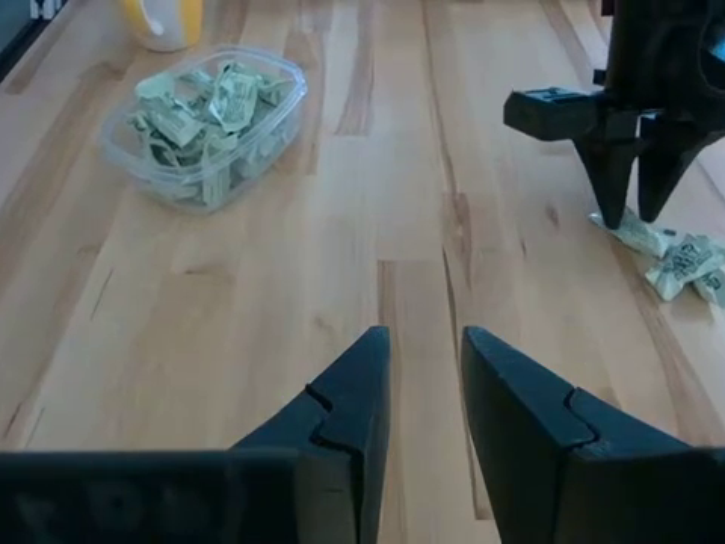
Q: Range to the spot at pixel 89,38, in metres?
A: 0.479 m, roughly.
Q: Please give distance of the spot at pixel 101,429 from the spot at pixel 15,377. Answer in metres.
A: It's about 0.060 m.
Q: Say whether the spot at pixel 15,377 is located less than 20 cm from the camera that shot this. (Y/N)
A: N
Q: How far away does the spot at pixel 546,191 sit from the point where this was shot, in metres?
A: Somewhere near 0.362 m.
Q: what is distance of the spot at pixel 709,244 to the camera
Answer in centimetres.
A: The camera is 30.7 cm from the spot at pixel 709,244.
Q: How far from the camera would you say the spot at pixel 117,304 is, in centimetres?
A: Estimated at 29.7 cm.
